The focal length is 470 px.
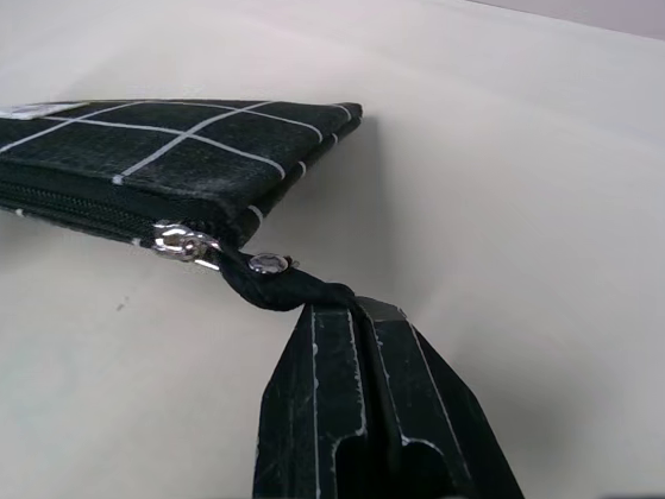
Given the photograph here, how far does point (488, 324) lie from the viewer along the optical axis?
157 mm

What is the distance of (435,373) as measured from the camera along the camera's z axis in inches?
2.66

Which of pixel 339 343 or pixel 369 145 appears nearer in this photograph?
pixel 339 343

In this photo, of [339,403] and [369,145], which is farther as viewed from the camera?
[369,145]

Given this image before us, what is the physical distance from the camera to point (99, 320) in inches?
7.35

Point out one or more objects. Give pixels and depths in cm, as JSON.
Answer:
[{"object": "black zipper pull strap", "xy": [280, 284], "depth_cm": 8.8}]

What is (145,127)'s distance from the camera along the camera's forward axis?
14.9 centimetres

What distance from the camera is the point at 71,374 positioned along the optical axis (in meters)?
0.177

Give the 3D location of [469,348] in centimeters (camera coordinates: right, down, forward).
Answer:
(4.4, 3.2, 15.3)

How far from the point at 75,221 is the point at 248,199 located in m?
0.045

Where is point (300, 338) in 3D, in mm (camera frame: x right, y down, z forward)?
(-5, 14, 74)

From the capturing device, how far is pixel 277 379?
7.1cm

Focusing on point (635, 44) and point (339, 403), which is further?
point (635, 44)

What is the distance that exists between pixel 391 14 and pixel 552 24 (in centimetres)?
8.4

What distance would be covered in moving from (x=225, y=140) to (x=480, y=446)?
0.112 meters

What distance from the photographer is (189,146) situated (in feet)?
0.442

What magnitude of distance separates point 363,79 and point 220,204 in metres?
0.166

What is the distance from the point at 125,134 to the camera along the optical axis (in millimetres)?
143
